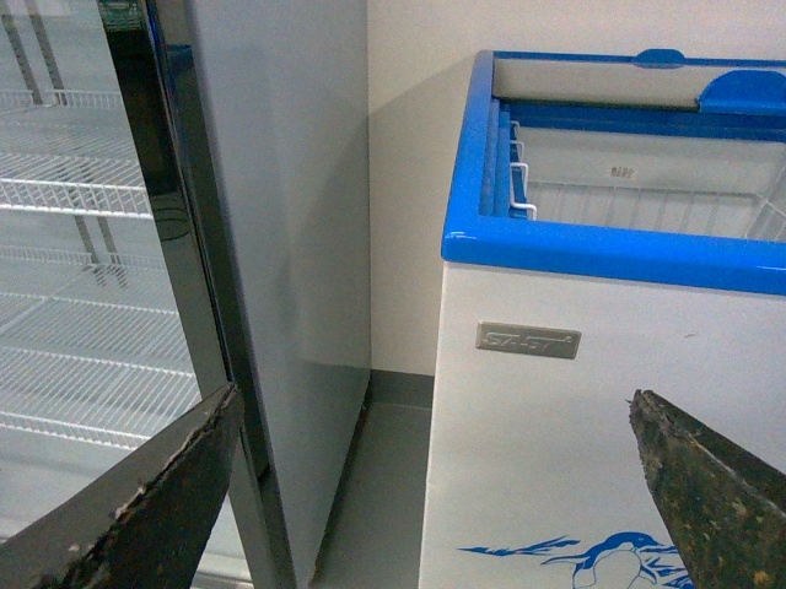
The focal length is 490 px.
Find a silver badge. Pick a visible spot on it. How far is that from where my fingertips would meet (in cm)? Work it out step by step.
Where the fingertips would meet: pixel (435, 404), depth ~ 10.2 cm
Silver badge: pixel (527, 341), depth ~ 33.5 cm
Ahead = object depth - fingertip depth = 33.5 - 10.2 = 23.3 cm
Right of the fingertips ~ 8.3 cm
Down from the fingertips ~ 0.6 cm
Straight-line distance = sqrt(ahead**2 + right**2 + down**2) = sqrt(23.3**2 + 8.3**2 + 0.6**2) = 24.7 cm
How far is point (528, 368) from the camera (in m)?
0.347
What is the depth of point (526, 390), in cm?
35.8
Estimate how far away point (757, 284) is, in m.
0.283
